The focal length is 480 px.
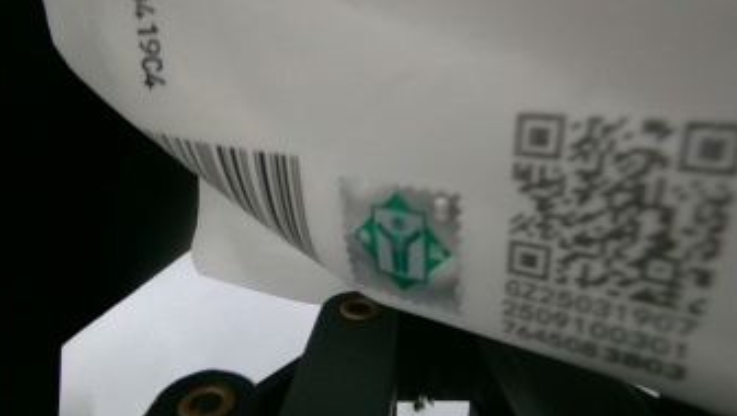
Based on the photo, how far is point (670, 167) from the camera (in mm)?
44

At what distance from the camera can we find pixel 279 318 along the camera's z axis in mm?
256

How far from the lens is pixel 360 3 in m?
0.054

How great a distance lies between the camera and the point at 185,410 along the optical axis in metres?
0.059

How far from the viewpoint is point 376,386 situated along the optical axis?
62 mm

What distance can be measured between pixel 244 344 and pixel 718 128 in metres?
0.245

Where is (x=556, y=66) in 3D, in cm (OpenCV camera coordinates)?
(1.8, -1.4, 4.6)

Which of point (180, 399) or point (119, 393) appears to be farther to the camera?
point (119, 393)

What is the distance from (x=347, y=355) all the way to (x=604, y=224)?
39 millimetres

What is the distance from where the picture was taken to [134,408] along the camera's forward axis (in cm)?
25.2

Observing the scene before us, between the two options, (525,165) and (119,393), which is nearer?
(525,165)

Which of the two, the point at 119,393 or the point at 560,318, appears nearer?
the point at 560,318

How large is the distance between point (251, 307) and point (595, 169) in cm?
25.4

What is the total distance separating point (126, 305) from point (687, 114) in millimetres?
375

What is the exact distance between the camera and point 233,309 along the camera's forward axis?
28.2cm

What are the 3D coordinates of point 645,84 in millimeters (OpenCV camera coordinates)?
(25, -11, 43)

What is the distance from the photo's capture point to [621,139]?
45mm

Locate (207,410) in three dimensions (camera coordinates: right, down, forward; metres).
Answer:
(-0.021, 0.026, 0.061)

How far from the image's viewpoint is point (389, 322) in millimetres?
77
